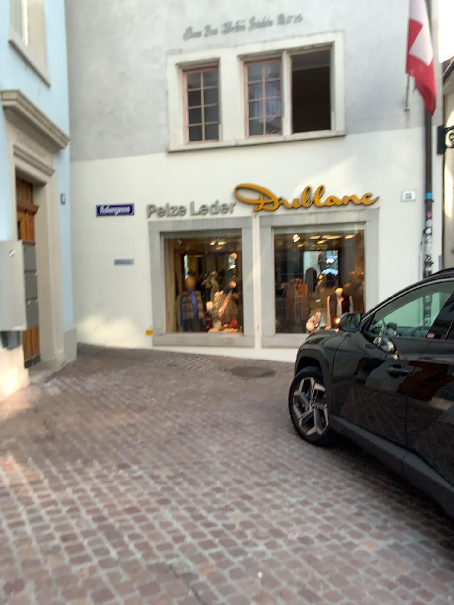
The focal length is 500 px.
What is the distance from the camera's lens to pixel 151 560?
245 cm

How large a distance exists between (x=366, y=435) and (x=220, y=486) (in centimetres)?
107

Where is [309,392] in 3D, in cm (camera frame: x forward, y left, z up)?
(464, -76, -85)

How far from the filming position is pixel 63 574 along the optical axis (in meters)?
2.28

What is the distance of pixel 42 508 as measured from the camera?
9.49 feet

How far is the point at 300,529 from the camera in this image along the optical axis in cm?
290

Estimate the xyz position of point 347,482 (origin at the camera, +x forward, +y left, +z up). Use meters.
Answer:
(3.69, -0.88, -1.34)

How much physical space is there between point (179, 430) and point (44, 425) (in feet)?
3.89

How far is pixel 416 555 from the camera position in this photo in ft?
8.95

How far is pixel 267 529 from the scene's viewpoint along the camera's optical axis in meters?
2.86

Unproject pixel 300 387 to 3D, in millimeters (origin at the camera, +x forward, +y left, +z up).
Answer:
(4785, -691, -830)

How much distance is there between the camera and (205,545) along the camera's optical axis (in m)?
2.62

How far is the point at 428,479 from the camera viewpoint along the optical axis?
3.17m

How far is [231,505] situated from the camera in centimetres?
312
